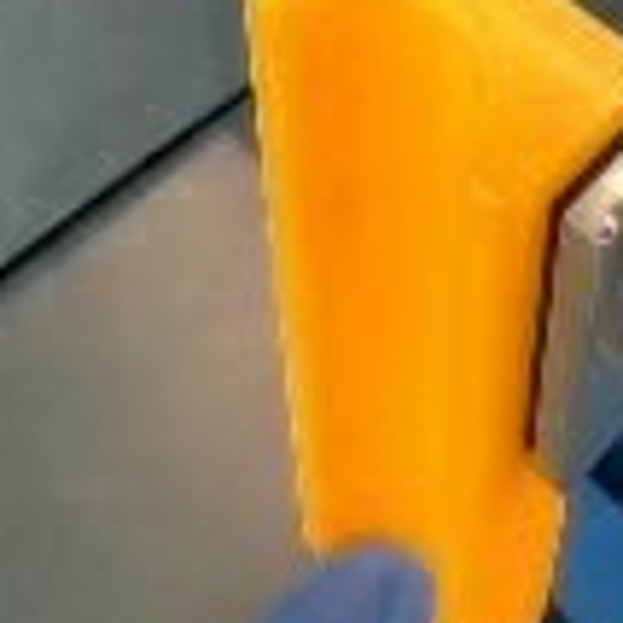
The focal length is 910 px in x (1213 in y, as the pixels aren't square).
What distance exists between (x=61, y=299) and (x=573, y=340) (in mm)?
375

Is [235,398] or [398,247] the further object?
[235,398]

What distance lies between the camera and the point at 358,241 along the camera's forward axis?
0.460ft

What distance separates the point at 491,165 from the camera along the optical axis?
0.107m

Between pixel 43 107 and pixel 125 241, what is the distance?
0.204 feet

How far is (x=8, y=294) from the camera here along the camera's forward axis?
17.93 inches

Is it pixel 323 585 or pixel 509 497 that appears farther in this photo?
pixel 323 585

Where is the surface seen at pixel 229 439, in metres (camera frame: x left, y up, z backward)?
(0.035, -0.043, -0.405)

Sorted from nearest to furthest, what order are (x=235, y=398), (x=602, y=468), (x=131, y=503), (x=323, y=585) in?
(x=323, y=585) → (x=602, y=468) → (x=131, y=503) → (x=235, y=398)

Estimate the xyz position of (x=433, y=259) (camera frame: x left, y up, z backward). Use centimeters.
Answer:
(-1.9, 0.6, -13.8)

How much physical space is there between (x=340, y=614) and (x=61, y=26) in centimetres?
29.1

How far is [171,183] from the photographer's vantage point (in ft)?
1.623

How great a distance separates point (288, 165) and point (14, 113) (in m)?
0.367

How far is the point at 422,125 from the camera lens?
127 millimetres

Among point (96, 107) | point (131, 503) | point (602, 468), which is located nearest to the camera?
point (602, 468)

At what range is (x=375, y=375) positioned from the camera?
153mm

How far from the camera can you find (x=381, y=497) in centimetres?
16.9

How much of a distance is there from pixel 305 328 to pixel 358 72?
36mm

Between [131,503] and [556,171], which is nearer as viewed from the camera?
[556,171]

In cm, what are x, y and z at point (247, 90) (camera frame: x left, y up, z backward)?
(3.4, 9.1, -53.3)

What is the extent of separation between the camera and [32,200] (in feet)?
1.535

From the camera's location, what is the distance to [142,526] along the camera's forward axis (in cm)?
38.2

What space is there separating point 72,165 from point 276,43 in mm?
374
